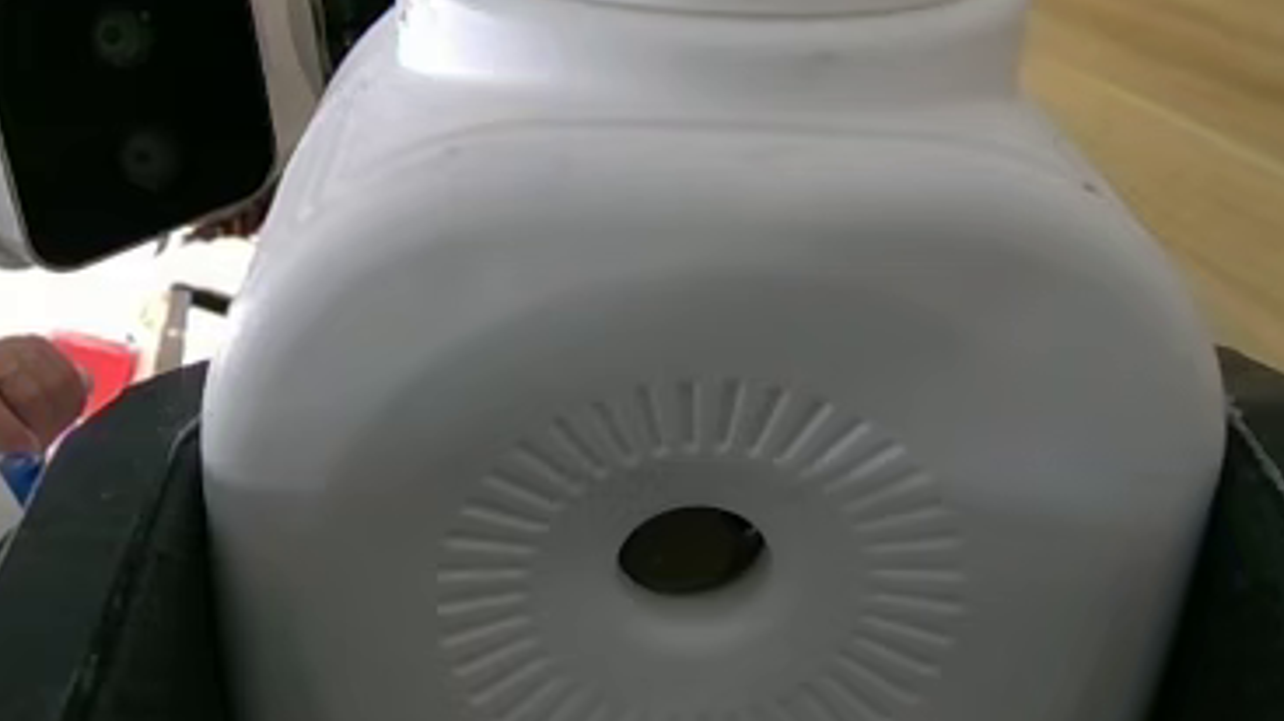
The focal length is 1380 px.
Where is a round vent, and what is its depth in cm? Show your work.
Position in the image: (697, 540)
Opposite edges: (439, 588), (963, 588)
Apparent size = 963 - 439 = 524 px
True size: about 2.9 cm
Depth = focal length * true size / apparent size = 1380 * 2.9 / 524 = 7.6 cm
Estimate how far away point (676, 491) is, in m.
0.075
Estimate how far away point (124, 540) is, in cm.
7.1
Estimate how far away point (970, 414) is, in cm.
7.1
